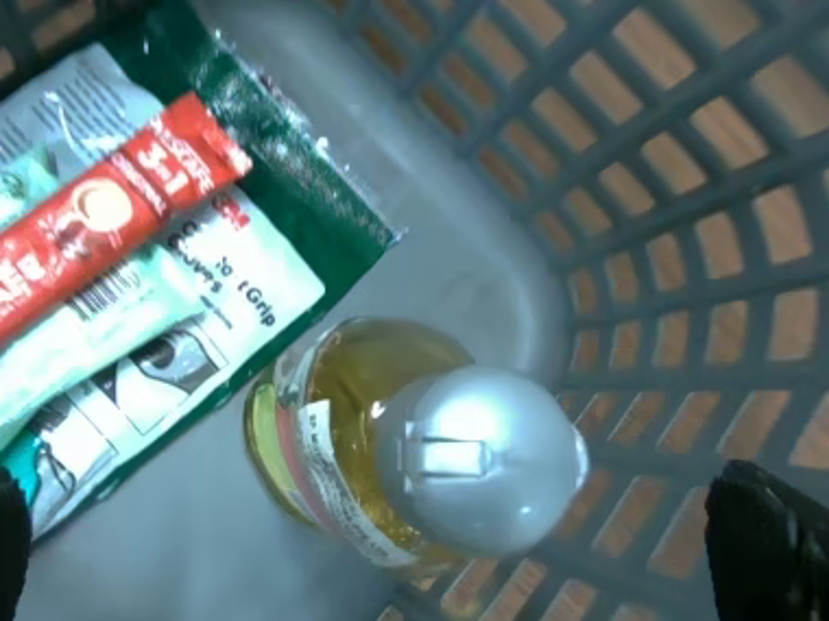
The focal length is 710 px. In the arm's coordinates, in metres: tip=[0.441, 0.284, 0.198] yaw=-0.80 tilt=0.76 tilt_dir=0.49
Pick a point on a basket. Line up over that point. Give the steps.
Basket: pixel (727, 53)
Spot straight below the gripper: (300, 486)
Offset right in the picture: about 0.108 m
Offset up in the picture: about 0.110 m
Picture right, in the arm's axes = (cos(yaw), sin(yaw)) = (cos(-0.80), sin(-0.80)) = (0.697, -0.717)
Picture up, in the arm's axes = (-sin(yaw), cos(yaw)) = (0.717, 0.697)
Move = offset right * picture right + offset up * picture up = 0.108 * (0.697, -0.717) + 0.110 * (0.717, 0.697) = (0.154, -0.001) m
Goal = tip + move = (0.441, 0.284) + (0.154, -0.001) = (0.595, 0.283) m
Distance to move = sqrt(0.154^2 + (-0.001)^2) = 0.154 m
Lined up before moving (within 0.02 m)? 0.154 >= 0.02, so no
